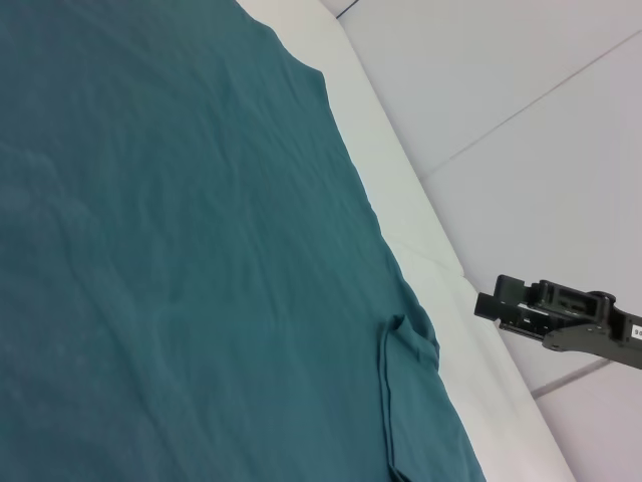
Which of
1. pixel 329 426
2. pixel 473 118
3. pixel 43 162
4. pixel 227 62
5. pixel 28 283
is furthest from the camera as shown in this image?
pixel 473 118

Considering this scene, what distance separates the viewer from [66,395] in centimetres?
23.5

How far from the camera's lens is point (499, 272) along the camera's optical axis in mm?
901

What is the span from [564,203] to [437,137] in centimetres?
23.6

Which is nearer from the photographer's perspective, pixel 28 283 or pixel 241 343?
pixel 28 283

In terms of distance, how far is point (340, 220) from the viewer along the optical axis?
0.587 m

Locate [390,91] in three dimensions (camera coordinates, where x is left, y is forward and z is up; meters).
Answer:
(-0.135, 1.081, 0.270)

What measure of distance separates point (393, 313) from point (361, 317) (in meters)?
0.070

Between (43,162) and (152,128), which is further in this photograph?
(152,128)

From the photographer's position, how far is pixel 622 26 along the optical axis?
870mm

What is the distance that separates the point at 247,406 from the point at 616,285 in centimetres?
65.0

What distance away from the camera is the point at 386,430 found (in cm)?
43.1

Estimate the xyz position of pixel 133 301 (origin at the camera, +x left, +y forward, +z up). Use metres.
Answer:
(0.085, 0.291, -0.027)

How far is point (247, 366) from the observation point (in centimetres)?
34.0

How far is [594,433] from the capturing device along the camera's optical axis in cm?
79.3

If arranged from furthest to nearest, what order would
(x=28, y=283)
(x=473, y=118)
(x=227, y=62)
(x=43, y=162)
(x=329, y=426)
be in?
(x=473, y=118)
(x=227, y=62)
(x=329, y=426)
(x=43, y=162)
(x=28, y=283)

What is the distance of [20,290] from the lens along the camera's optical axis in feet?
0.796

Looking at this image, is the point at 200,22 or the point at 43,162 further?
the point at 200,22

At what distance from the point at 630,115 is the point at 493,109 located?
0.196m

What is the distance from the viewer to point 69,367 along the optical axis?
0.796ft

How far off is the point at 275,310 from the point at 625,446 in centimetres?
59.5

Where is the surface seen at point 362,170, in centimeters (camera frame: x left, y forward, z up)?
(-6.0, 75.9, 9.3)

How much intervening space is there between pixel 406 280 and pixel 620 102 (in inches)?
17.20
